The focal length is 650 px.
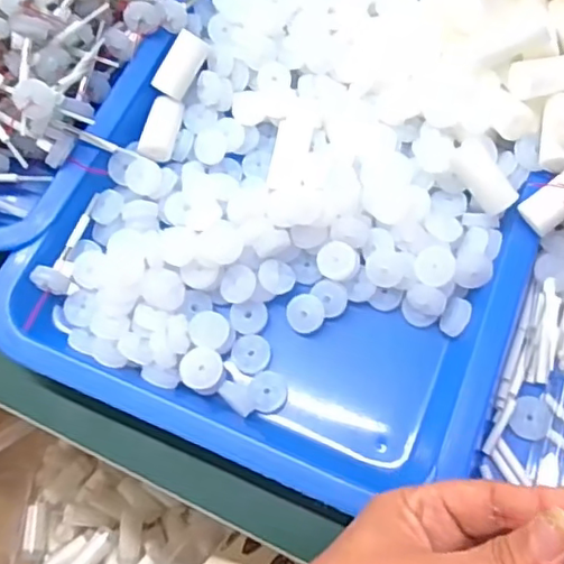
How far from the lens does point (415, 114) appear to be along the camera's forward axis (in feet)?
1.208

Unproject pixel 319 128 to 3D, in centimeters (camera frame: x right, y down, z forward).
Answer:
(2.2, -9.1, 38.0)

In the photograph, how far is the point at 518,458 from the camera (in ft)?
1.081

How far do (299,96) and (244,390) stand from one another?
0.175 m

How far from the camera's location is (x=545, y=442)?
1.080 feet

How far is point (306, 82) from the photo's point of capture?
389 millimetres

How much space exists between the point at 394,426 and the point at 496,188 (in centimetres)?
13.7

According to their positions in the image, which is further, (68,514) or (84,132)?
(68,514)

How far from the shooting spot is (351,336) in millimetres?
365

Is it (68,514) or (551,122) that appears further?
(68,514)

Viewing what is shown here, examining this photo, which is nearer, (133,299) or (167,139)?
(133,299)

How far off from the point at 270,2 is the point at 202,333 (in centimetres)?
21.5

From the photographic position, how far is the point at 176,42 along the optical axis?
0.392 metres

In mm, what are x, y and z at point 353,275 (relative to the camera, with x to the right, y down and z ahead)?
(40, -4, 362)

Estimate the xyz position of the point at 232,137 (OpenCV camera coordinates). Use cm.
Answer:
(-3.0, -8.9, 39.7)

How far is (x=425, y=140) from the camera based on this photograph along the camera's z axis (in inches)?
14.60

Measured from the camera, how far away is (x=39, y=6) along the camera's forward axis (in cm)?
35.7

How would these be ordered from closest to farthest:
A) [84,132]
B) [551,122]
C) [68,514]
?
[551,122] < [84,132] < [68,514]

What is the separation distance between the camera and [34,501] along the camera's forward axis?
66.9 centimetres

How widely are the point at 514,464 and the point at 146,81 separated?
299 millimetres

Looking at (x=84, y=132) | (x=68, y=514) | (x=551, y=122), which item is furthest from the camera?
(x=68, y=514)

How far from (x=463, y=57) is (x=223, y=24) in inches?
6.01

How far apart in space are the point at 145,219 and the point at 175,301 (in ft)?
0.183
